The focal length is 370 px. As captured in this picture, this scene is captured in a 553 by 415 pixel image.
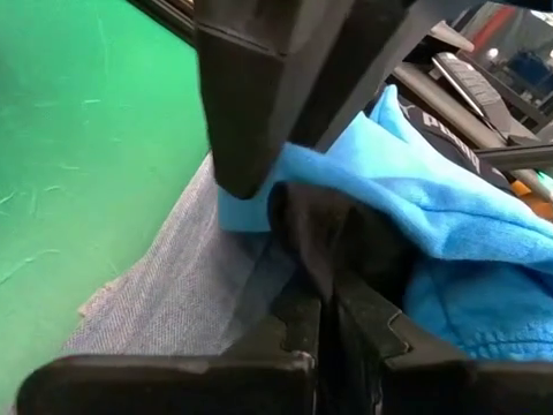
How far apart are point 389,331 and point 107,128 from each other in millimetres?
238

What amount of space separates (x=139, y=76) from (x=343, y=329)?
30.0cm

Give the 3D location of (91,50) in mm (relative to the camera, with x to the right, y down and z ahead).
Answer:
(-149, -127, 299)

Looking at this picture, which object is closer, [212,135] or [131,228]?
[212,135]

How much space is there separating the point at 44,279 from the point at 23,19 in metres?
0.228

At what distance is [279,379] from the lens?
3.4 cm

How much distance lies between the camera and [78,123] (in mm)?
236

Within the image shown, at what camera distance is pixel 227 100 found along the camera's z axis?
0.080m

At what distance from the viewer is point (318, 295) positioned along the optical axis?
80 mm

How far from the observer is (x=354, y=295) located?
0.078m

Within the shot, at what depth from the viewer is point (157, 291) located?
0.153m

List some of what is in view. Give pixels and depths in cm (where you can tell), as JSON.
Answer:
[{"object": "bright blue garment", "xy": [446, 219]}, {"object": "light blue denim shirt", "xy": [181, 306], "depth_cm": 14.9}]

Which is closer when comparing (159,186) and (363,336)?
(363,336)

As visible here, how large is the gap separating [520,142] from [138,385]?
76.4 cm

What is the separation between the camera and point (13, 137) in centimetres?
20.2

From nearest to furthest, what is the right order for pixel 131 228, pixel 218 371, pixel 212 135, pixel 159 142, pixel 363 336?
pixel 218 371 → pixel 363 336 → pixel 212 135 → pixel 131 228 → pixel 159 142

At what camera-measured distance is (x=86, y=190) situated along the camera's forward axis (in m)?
0.204

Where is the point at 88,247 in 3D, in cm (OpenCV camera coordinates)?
(-9.3, 2.0, 18.2)
